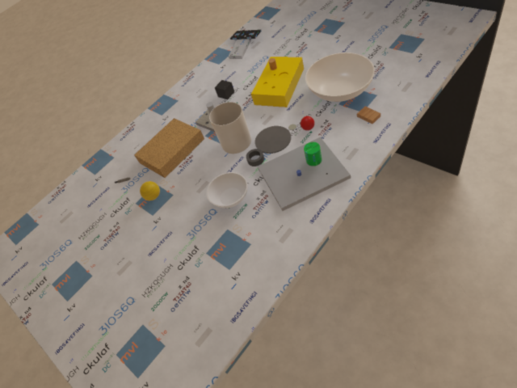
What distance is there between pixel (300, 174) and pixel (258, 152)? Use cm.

14.7 cm

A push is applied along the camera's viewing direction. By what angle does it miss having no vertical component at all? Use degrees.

51°

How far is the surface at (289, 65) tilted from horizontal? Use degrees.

0°

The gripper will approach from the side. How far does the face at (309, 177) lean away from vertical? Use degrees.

90°

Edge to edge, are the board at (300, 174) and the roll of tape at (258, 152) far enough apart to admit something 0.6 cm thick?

Yes

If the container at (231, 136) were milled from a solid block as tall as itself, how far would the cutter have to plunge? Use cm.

10.8 cm

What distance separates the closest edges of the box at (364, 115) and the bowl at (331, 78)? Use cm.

3.7 cm

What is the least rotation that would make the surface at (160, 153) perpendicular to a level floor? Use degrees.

90°

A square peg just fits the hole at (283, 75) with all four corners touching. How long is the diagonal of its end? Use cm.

3.1 cm

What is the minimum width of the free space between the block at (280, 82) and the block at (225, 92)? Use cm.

8.8 cm

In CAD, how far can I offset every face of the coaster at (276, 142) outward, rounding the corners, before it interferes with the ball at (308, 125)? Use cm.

3.4 cm

